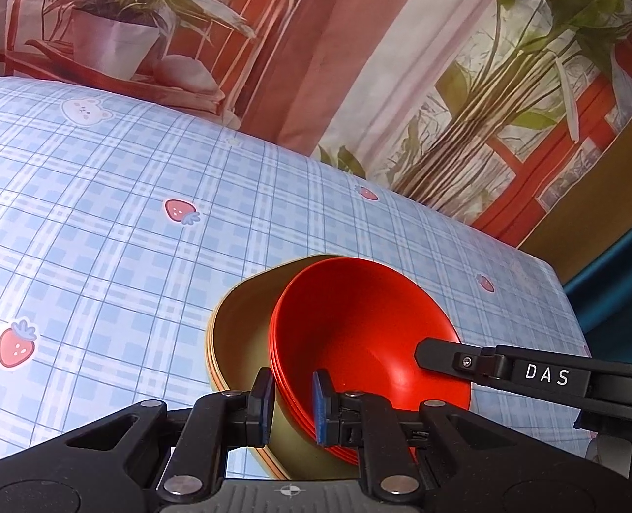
The additional distance from the camera to the printed curtain backdrop near x=298, y=32, beyond the blue plaid cloth near x=111, y=213, is 154 millimetres.
Measured point to point, the printed curtain backdrop near x=298, y=32 and the blue plaid cloth near x=111, y=213 are 324 millimetres apart.
The picture puts the spot at x=348, y=23 at a depth of 392 millimetres.
The distance between the lens and the spot at x=24, y=219 is 206 millimetres.
Seen from the camera, the spot at x=204, y=244 lies at a depth of 270 millimetres.
Straight-line distance, the spot at x=543, y=163 to the spot at x=57, y=432: 665 millimetres.
The spot at x=57, y=432 appears at a camera distance of 142 millimetres.
